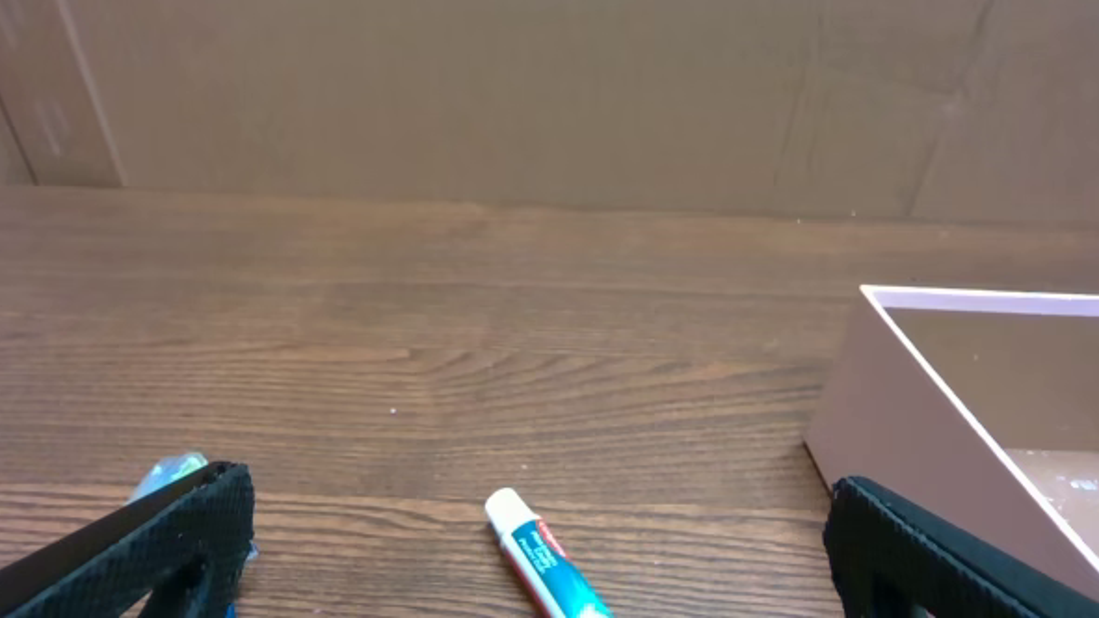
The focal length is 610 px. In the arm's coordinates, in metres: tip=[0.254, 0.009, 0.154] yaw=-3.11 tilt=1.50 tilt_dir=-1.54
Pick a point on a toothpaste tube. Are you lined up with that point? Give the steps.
Toothpaste tube: pixel (549, 579)
Spot straight below the gripper: below the image
Gap right in the image ~ 0.013 m
Gap up in the image ~ 0.083 m
Image right, in the arm's axes = (cos(yaw), sin(yaw)) = (cos(-3.11), sin(-3.11)) = (-1.000, -0.032)
Image up, in the arm's axes = (-sin(yaw), cos(yaw)) = (0.032, -1.000)
Move = gap right * image right + gap up * image up = 0.013 * (-1.000, -0.032) + 0.083 * (0.032, -1.000) = (-0.010, -0.083) m
Goal = tip + move = (0.254, 0.009) + (-0.010, -0.083) = (0.244, -0.074) m
Distance to move = sqrt((-0.010)**2 + (-0.083)**2) = 0.084 m
Lined up (within 0.02 m)? 0.084 >= 0.02, so no
